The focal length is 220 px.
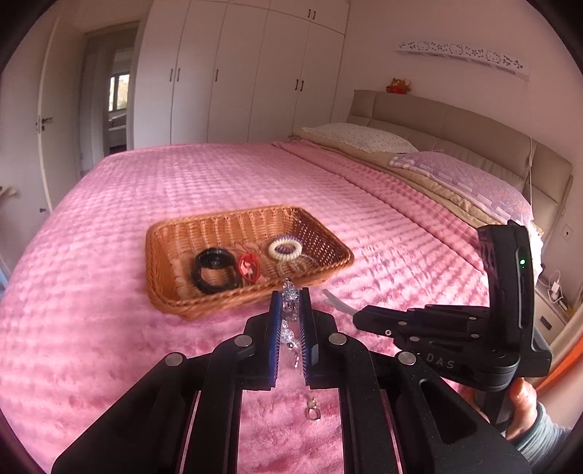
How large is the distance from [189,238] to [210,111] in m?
1.876

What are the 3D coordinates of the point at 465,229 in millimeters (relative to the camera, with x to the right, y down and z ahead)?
(624, -41, 624)

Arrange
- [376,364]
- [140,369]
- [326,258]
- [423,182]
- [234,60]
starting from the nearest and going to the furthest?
[376,364] < [140,369] < [326,258] < [423,182] < [234,60]

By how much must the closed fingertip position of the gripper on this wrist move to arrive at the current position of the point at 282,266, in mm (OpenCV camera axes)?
(-13, 5, 219)

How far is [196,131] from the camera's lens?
1751 millimetres

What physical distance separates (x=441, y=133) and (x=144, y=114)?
231.9cm

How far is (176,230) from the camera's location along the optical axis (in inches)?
13.42

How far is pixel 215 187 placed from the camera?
62.6cm

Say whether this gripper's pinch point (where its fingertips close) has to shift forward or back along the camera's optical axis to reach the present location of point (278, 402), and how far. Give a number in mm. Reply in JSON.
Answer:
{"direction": "forward", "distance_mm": 57}

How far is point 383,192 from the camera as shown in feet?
2.673

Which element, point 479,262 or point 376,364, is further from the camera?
point 479,262

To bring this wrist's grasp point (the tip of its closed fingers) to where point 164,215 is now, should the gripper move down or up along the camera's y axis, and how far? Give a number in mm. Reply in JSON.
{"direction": "up", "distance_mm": 94}

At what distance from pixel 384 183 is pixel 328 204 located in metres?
0.407

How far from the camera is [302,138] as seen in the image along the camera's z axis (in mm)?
1495

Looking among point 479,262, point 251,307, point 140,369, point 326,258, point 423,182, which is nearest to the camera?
point 140,369

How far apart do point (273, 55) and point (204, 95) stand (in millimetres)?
780

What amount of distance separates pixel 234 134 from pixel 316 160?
123.0cm

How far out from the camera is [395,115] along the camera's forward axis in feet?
4.599

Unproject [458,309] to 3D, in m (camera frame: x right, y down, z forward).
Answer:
(0.166, 0.067, 0.169)

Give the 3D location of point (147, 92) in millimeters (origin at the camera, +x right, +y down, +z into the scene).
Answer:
(-1226, -1265, 1297)

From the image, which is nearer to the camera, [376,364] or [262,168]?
[376,364]

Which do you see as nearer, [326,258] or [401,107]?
[326,258]

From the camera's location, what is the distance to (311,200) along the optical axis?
65.4cm

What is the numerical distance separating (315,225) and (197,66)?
1.988 m

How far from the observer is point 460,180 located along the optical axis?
693 mm

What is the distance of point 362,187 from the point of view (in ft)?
2.800

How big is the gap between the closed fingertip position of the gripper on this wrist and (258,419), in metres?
0.148
